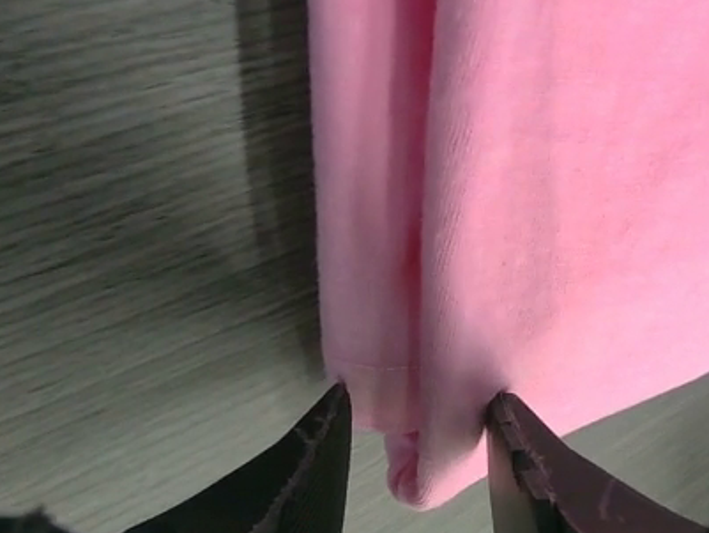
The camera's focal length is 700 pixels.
How far is the point at (368, 271) located from the pink shirt at (630, 149), in m? Format: JSON
Answer:
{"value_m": 0.071}
What's the as-the-crow-flies distance from the point at (7, 298) to the point at (243, 381), in m? Format: JSON
Answer:
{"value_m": 0.051}
What's the z-distance of the point at (243, 381) from the camera, in m? Format: JSON
Answer:
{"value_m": 0.155}
Who's closer to the camera, the pink shirt at (630, 149) or the point at (662, 349)? Format: JSON
Answer:
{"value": "pink shirt at (630, 149)"}
Which is at a greater distance from the camera, the point at (239, 310) or the point at (7, 298)? Format: JSON
Answer:
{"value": "point at (239, 310)"}
how far away is the point at (662, 349) from the point at (239, 310)
I need it in m. Format: JSON
Answer:
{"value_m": 0.128}
Looking at this photo, what's the depth of the point at (129, 347), in m? Format: JSON
Answer:
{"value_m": 0.137}
